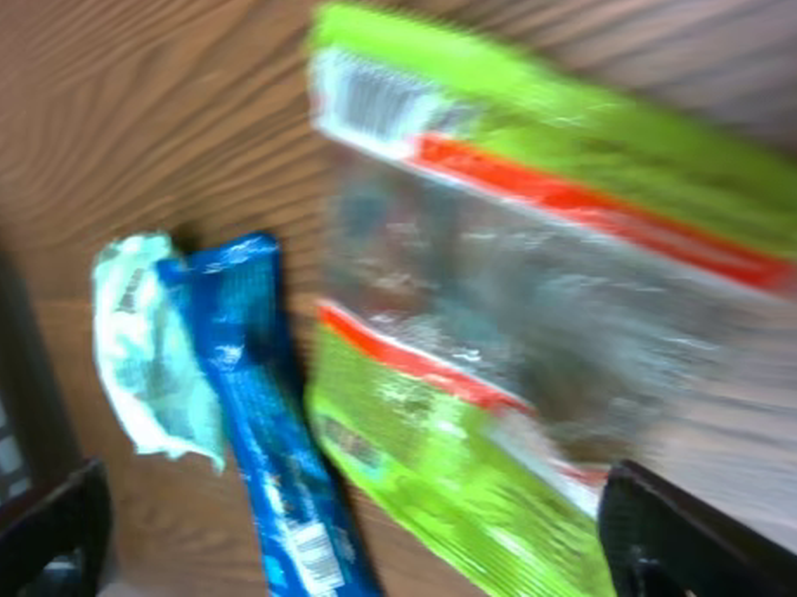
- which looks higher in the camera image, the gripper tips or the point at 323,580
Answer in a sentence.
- In the camera image, the gripper tips appear higher than the point at 323,580.
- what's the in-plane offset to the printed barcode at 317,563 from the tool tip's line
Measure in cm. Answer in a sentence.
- The sideways and vertical offset from the gripper's axis to the printed barcode at 317,563 is 1.7 centimeters to the left and 15.7 centimeters down.
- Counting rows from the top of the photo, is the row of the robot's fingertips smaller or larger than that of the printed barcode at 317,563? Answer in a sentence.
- The row number is smaller for the robot's fingertips.
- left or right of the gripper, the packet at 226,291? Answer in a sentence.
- Relative to the end effector, the packet at 226,291 falls on the left.
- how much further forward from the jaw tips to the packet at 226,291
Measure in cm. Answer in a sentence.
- The fingertips would come level with the packet at 226,291 after a forward move of 14.0 centimeters.
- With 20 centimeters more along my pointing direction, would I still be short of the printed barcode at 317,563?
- no
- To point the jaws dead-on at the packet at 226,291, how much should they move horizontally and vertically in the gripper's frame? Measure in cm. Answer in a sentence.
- To line the gripper up with the packet at 226,291 in its own frame, it should move 5.4 centimeters to the left and 3.0 centimeters down.
